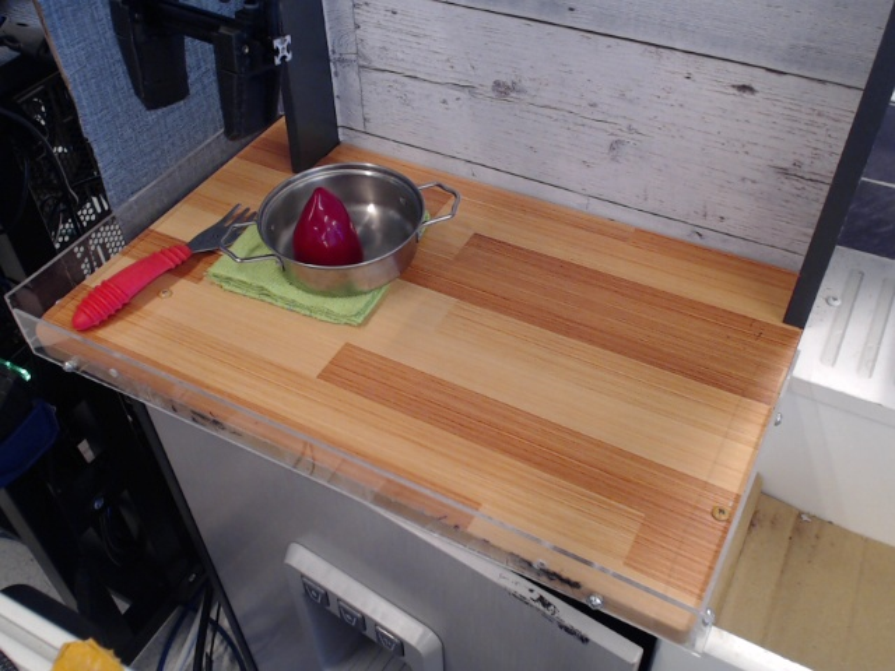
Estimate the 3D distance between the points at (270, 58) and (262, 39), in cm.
0.8
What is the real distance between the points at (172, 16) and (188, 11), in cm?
0.7
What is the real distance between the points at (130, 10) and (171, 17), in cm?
1.9
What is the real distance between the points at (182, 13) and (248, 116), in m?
0.05
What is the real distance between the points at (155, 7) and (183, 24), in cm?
1.8
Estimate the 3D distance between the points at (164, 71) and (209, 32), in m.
0.05
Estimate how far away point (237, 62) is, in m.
0.35
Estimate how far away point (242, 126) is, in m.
0.38
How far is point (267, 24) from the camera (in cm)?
34.9
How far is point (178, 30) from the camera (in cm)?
37.8
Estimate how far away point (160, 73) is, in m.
0.40
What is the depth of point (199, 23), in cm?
36.8
